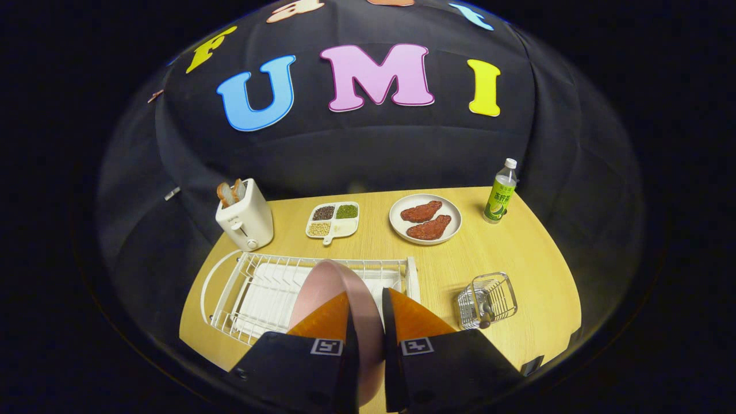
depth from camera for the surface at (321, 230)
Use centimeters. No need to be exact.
I'd estimate 50 cm.

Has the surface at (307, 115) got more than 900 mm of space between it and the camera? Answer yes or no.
No

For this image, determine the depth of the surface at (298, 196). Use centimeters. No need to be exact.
71 cm or so.

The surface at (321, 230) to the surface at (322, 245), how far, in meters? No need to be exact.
Around 0.05 m.

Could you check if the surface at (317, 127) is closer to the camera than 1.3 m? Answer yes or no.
Yes

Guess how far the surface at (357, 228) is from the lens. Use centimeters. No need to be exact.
51 cm, roughly.

